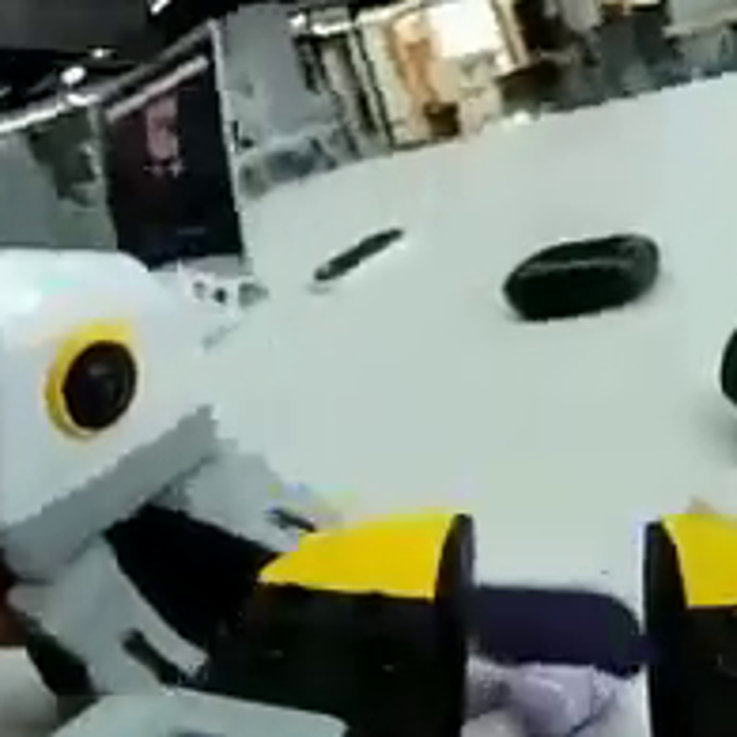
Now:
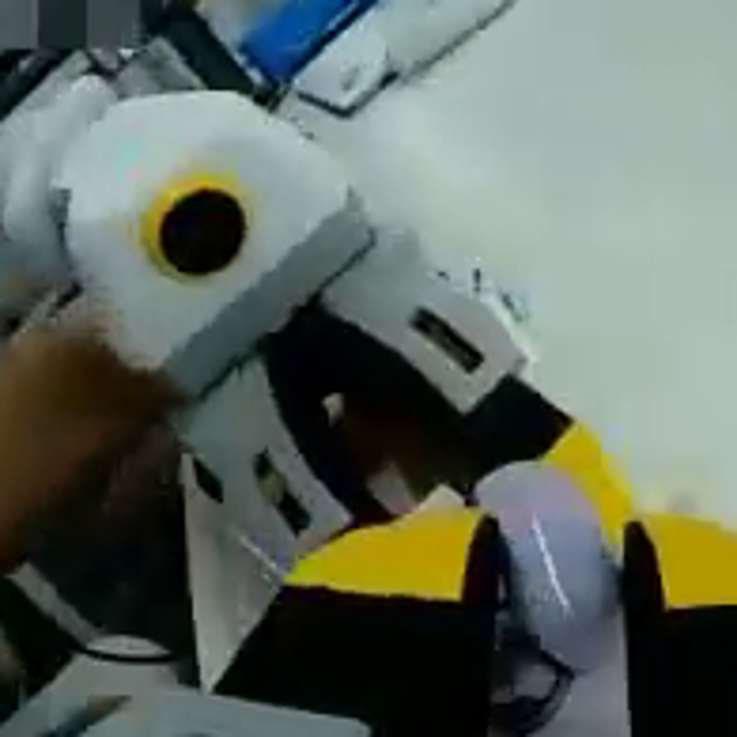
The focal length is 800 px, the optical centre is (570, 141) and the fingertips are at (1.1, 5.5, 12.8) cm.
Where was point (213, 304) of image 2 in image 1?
[92, 464]
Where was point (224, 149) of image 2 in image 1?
[130, 306]
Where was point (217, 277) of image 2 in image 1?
[103, 436]
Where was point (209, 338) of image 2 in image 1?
[78, 503]
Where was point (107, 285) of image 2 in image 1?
out of view
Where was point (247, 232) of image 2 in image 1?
[135, 397]
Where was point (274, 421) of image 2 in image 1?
[135, 599]
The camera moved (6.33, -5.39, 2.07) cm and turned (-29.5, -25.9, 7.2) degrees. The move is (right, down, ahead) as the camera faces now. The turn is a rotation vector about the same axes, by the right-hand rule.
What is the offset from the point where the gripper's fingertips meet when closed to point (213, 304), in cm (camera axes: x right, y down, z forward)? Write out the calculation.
Match in image 1: (92, 464)
Lens distortion: too large to triangulate
Estimated depth ≈ 17.6 cm
Right of the camera ≈ -8.6 cm
Down from the camera ≈ 3.9 cm
From the fingertips = (right, down, depth) - fingertips = (-8.6, 3.9, 17.6) - (1.1, 5.5, 12.8) = (-9.7, -1.6, 4.8) cm
If I closed now, would that point be between the fingertips? no
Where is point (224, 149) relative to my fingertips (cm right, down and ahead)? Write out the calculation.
Match in image 1: (130, 306)
Lens distortion: noticeable, but triangulation still works here
Without the rotation = (130, 306) rotated by (29.5, 25.9, -7.2) degrees = (527, -90)
Parallax in x = 527 - 224 = 303 px
Pixels from centre = 527 - 570 = -43 px
Depth = (focal length · move right - pixels from centre · move ahead) / parallax = (800 · 6.33 - (-43) · 2.07) / 303 = (5064 - (-89.01)) / 303 = 5153.01 / 303 = 17.0 cm
Right of the camera ≈ -7.8 cm
Down from the camera ≈ 0.2 cm
From the fingertips = (right, down, depth) - fingertips = (-7.8, 0.2, 17.0) - (1.1, 5.5, 12.8) = (-8.9, -5.3, 4.2) cm
If I closed now, would that point be between the fingertips? no
